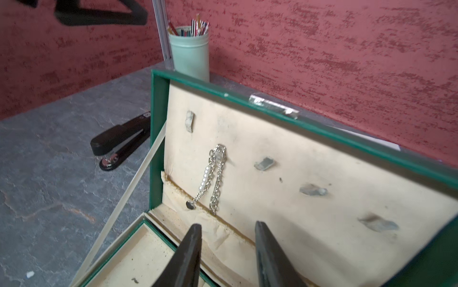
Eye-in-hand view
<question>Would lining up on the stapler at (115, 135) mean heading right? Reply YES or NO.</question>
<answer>NO</answer>
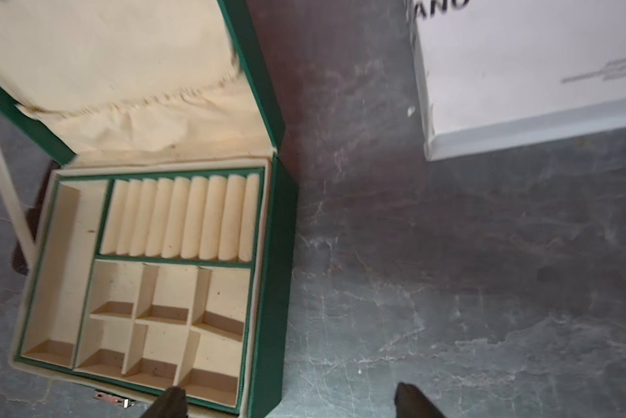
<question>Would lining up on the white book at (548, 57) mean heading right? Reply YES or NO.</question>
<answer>YES</answer>
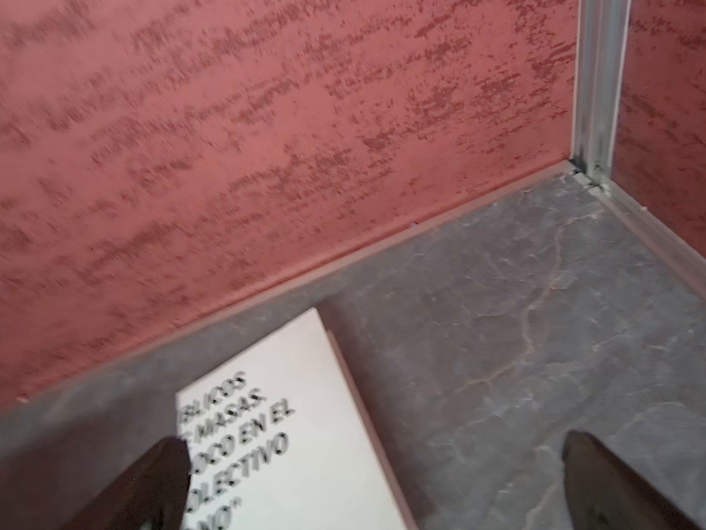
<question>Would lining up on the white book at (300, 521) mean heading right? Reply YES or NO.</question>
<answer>NO</answer>
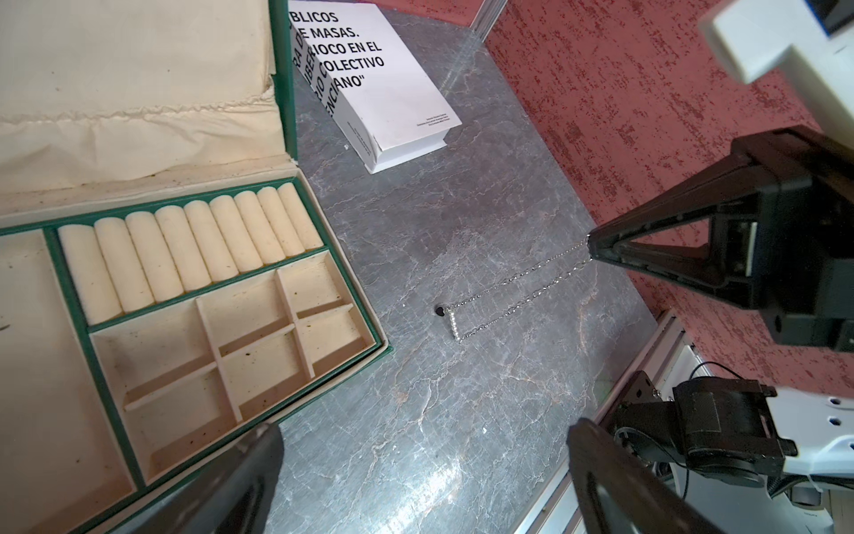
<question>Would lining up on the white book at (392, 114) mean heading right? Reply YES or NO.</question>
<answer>NO</answer>
